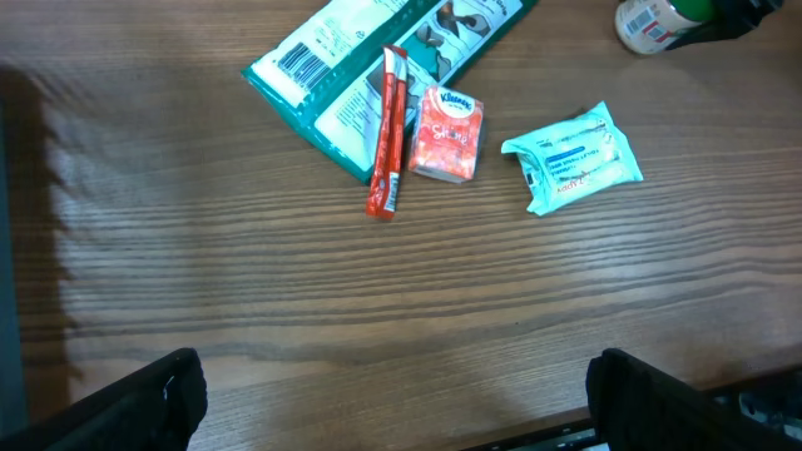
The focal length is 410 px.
Query: Based on this wrist cam shot, is the green packet left of where the TCP is now? Yes or no?
Result: Yes.
Query: How far is it, along the gripper's heading, from the fingertips to the green packet? Report lengths in cm.
Result: 29.5 centimetres.
Query: Is the green packet higher or lower than the gripper's aim point in the wrist camera, and by what distance? Report lengths in cm.
Result: 3.4 centimetres up.
